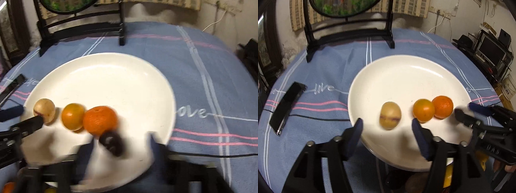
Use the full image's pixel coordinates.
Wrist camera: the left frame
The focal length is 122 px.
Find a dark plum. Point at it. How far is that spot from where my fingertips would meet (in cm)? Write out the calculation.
Where the fingertips would meet: at (124, 137), depth ≈ 12.9 cm
Dark plum: at (112, 142), depth ≈ 12.1 cm
Forward = object depth - fingertip depth = 12.1 - 12.9 = -0.8 cm
Right of the fingertips ≈ -1.2 cm
Down from the fingertips ≈ 0.3 cm
Total distance = √(forward² + right² + down²) = √((-0.8)² + (-1.2)² + 0.3²) = 1.5 cm
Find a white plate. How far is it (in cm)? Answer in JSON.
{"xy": [105, 77], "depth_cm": 23.4}
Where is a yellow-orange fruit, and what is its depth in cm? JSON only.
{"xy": [73, 116], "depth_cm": 14.8}
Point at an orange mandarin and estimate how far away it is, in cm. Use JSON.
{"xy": [100, 120], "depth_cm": 13.7}
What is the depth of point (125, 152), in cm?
14.1
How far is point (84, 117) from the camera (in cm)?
14.9
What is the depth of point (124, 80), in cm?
22.4
